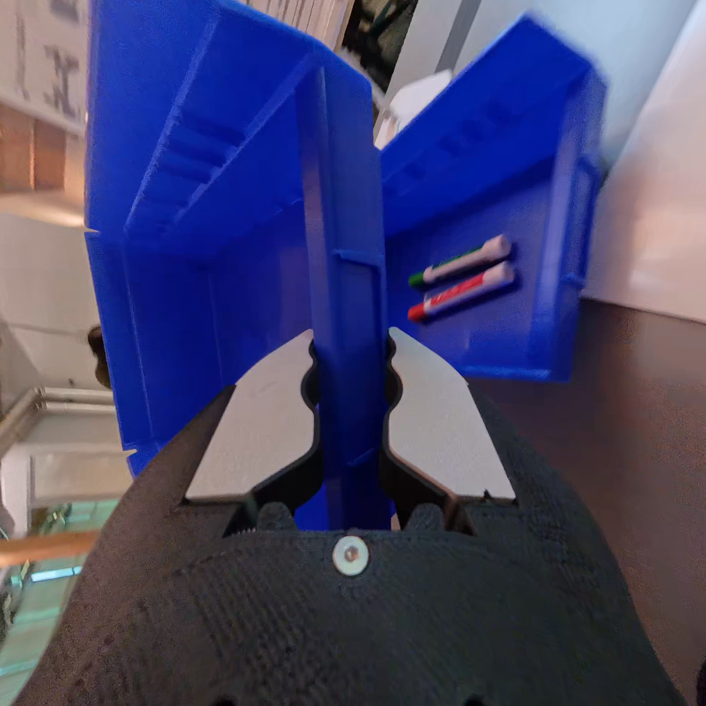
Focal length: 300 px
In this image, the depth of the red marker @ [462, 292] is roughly 26.9 cm.
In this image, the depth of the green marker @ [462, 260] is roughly 27.2 cm.
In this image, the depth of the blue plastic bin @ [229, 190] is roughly 19.6 cm.
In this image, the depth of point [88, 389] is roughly 432.4 cm.
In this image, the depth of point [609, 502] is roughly 18.5 cm.
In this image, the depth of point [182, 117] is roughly 13.5 cm.
